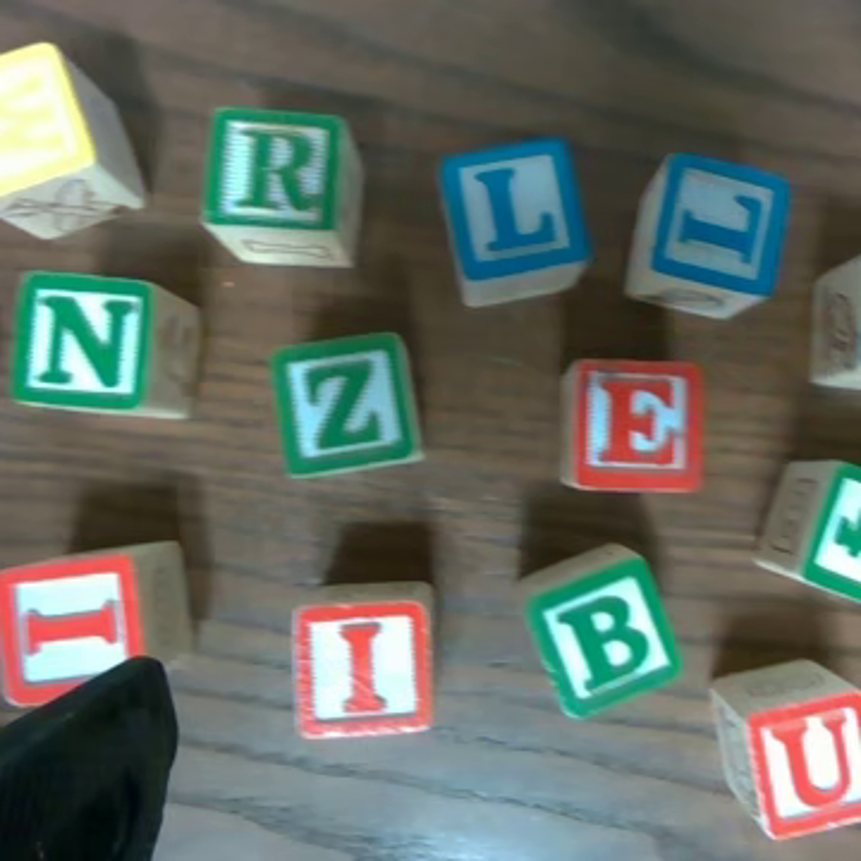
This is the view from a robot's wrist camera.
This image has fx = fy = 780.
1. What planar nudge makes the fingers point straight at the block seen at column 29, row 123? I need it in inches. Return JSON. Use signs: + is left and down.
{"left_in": 4.4, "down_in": -2.3}
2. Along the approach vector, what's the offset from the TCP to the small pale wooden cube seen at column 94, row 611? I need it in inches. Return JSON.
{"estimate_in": 2.6}
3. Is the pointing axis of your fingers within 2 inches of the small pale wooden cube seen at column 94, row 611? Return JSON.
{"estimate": false}
